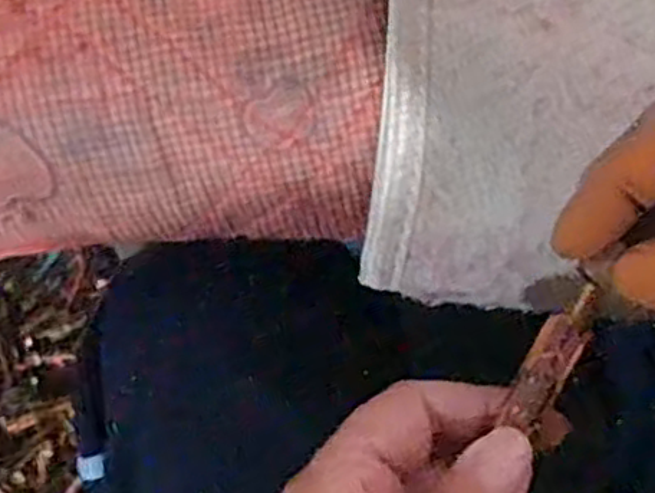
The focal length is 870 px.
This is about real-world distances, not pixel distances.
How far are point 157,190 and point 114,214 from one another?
19mm

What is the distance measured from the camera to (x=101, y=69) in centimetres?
28.6

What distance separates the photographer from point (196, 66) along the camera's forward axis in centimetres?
28.7

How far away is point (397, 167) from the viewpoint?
0.947 feet

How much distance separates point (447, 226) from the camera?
0.944ft

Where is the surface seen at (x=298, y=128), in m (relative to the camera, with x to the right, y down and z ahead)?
(-0.010, -0.041, 0.293)

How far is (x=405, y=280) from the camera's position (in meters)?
0.295

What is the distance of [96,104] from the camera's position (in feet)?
0.945

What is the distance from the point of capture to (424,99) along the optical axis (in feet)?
0.929

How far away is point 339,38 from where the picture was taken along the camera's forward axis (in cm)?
28.7

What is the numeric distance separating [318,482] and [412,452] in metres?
0.027

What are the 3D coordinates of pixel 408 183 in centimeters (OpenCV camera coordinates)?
(2.7, -2.2, 28.9)

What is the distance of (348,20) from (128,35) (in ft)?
0.243

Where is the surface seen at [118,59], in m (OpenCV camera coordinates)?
(-0.070, -0.063, 0.286)

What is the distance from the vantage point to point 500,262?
0.940ft

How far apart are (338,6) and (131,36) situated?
0.070 m

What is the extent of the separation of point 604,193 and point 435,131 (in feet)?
0.241

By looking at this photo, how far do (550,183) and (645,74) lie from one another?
2.04 inches
